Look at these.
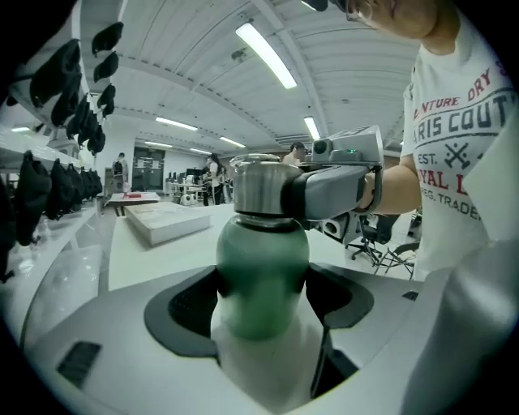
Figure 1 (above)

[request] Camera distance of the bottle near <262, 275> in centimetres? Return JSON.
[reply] {"estimate_cm": 7.7}
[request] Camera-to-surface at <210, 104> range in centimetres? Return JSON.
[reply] {"estimate_cm": 239.2}
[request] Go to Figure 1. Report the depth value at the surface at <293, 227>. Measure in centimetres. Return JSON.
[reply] {"estimate_cm": 8.8}
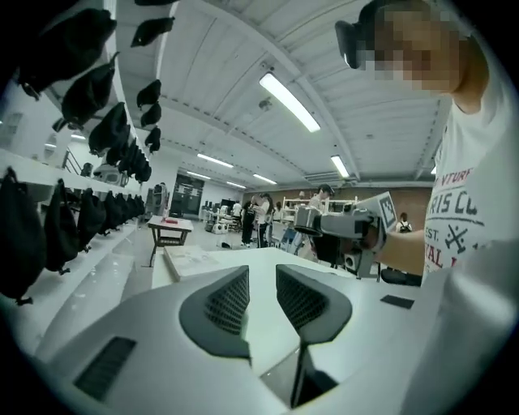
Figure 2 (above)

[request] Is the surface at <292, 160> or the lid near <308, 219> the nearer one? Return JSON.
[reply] {"estimate": "lid near <308, 219>"}
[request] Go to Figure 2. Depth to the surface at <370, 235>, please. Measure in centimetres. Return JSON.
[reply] {"estimate_cm": 16.2}
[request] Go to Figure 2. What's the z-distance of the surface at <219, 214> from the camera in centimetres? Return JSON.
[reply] {"estimate_cm": 462.2}
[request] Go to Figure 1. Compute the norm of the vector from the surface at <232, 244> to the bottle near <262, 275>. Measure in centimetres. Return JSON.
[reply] {"estimate_cm": 3.0}
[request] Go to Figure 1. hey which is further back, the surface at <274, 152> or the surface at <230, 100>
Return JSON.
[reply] {"estimate": "surface at <274, 152>"}
